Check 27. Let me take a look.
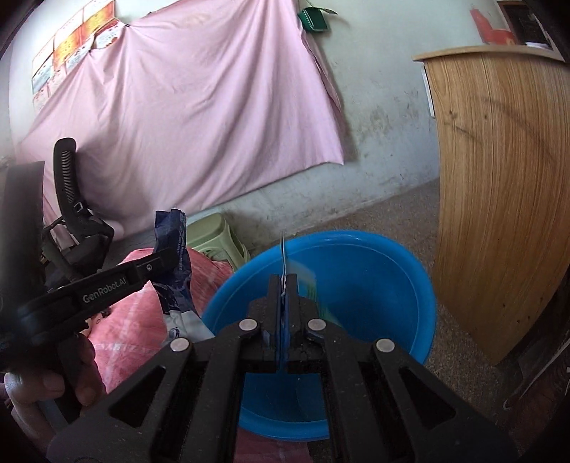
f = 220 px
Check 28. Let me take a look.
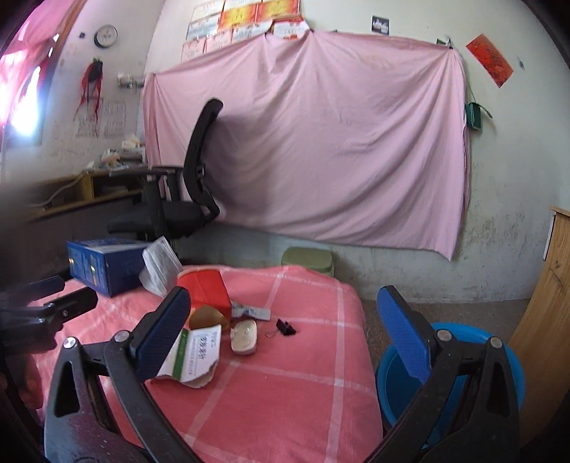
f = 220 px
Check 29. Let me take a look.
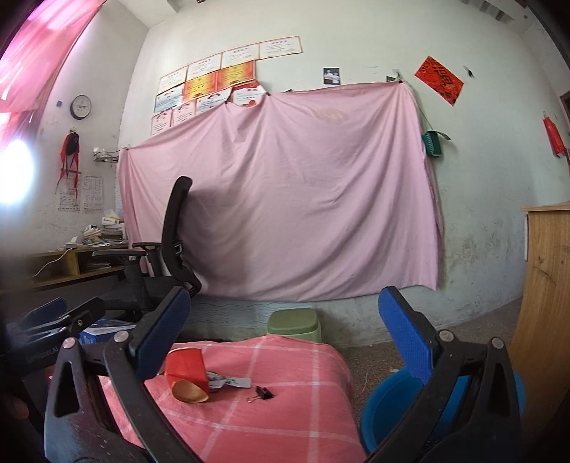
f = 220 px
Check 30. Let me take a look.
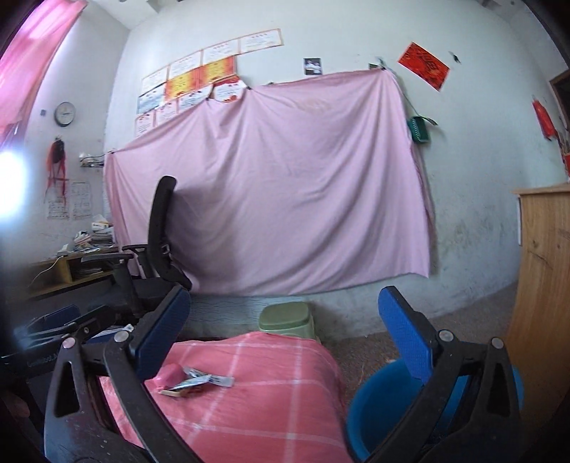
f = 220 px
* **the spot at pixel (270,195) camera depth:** 41.8 inches.
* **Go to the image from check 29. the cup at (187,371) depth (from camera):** 8.8 inches.
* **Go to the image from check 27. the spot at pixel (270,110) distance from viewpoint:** 34.2 inches.
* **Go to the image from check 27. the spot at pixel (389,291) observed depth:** 9.5 inches.
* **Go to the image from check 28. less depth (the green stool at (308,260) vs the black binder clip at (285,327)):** The black binder clip.
